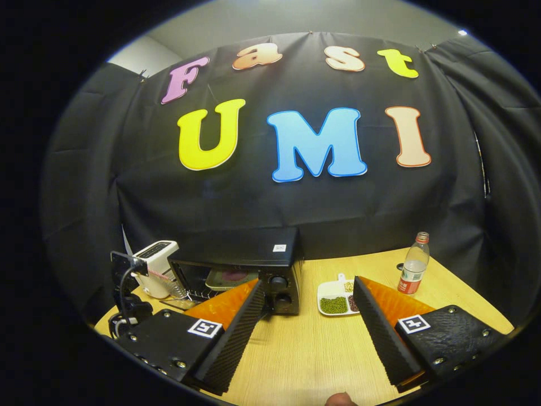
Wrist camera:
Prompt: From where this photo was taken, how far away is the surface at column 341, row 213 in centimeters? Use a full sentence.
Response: Looking through the camera, the surface at column 341, row 213 is about 60.7 centimeters away.

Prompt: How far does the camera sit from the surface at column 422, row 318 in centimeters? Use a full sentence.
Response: From where the picture was taken, the surface at column 422, row 318 is about 4.6 centimeters away.

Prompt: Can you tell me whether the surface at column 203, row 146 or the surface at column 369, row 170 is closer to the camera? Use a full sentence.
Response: Depth-wise, of the surface at column 203, row 146 and the surface at column 369, row 170, the nearer is the surface at column 369, row 170.

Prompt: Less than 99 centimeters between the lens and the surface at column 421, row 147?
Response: yes

